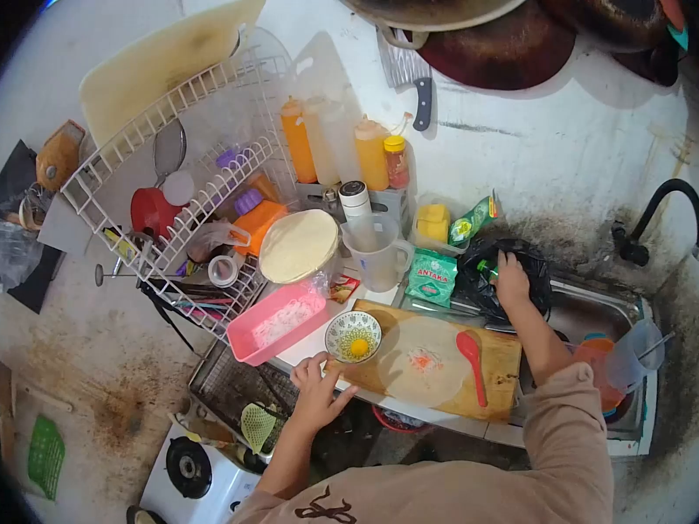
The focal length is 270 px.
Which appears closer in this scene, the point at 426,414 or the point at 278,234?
the point at 426,414

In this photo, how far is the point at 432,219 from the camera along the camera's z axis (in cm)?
57.8

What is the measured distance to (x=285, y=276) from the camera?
0.581 m

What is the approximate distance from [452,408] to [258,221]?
0.700 meters

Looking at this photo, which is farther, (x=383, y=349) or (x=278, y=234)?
(x=278, y=234)

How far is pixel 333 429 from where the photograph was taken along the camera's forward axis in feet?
3.960

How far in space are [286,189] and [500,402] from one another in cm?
79.8

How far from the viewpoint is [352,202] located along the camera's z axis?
587mm

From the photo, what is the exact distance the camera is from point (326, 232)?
0.597m

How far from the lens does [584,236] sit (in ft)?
1.502

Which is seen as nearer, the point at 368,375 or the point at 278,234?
the point at 368,375

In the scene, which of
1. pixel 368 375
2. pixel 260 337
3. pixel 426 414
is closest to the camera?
pixel 426 414

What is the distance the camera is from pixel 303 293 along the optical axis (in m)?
0.696

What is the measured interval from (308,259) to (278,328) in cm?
20.3

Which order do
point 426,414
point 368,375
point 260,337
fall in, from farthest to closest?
point 260,337
point 368,375
point 426,414

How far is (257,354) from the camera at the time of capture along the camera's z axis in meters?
0.587

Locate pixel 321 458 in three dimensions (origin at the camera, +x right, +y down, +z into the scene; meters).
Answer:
(-0.169, 1.046, 1.149)

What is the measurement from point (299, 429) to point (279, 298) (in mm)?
394

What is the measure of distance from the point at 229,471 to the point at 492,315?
840mm

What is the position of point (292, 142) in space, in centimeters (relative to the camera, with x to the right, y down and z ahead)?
(-14.4, -29.5, 61.0)

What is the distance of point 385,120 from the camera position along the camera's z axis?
517 mm

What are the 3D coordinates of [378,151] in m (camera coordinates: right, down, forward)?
(0.061, -0.240, 0.545)

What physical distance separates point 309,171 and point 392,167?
22.5 cm
